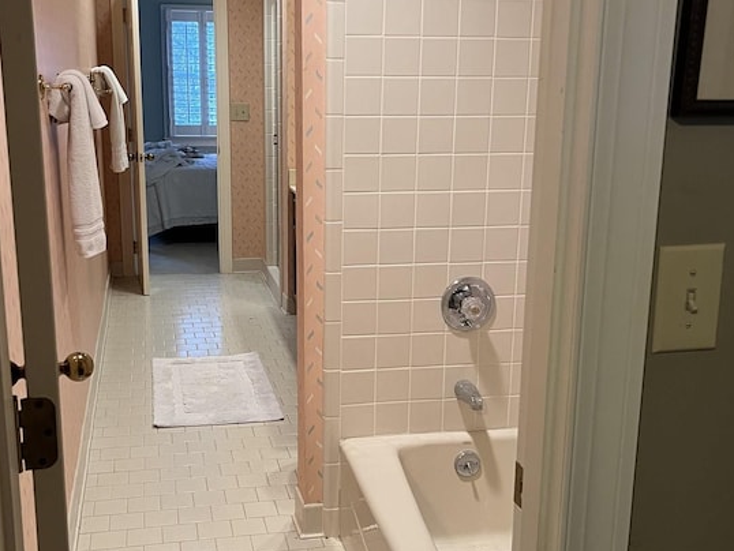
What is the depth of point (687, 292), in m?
0.95
